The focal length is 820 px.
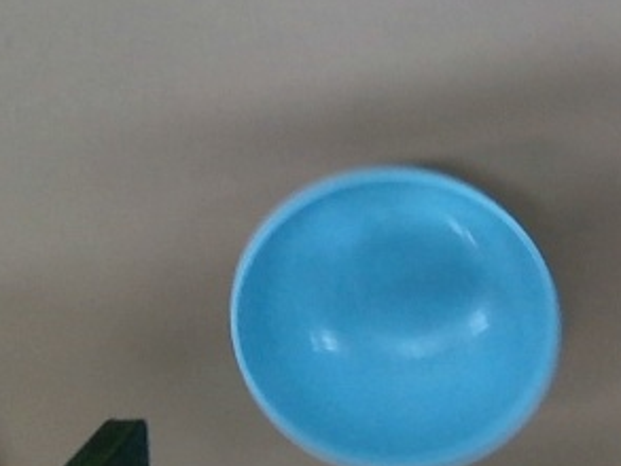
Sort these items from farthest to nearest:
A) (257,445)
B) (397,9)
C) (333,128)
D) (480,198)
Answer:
(257,445) → (333,128) → (397,9) → (480,198)

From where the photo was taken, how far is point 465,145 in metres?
0.368

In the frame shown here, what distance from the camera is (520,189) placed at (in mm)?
370

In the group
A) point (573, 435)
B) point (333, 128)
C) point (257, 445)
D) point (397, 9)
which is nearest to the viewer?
point (397, 9)

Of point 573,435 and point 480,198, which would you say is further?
point 573,435

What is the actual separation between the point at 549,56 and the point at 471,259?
0.322ft

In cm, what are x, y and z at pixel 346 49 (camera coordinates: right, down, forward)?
(1.6, -8.1, 36.2)

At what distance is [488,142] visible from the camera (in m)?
0.365

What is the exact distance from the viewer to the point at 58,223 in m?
0.414

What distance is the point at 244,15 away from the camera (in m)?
0.365

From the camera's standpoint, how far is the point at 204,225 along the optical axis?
0.402 meters

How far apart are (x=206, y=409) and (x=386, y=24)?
0.697 ft

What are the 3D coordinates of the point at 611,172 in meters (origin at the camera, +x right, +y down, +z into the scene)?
(0.137, -0.027, 0.360)

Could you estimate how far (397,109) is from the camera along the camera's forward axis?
367mm

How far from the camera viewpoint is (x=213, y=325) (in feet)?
1.374

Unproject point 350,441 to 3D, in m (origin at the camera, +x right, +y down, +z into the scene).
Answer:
(0.019, 0.090, 0.373)

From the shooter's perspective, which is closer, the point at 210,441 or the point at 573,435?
the point at 573,435

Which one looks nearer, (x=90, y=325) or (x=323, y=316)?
(x=323, y=316)

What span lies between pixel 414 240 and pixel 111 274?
0.149 metres

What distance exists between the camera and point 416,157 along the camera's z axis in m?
0.373

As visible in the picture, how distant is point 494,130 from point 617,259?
0.281 ft

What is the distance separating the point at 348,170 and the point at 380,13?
2.90 inches

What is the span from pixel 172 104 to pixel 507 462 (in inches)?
9.45
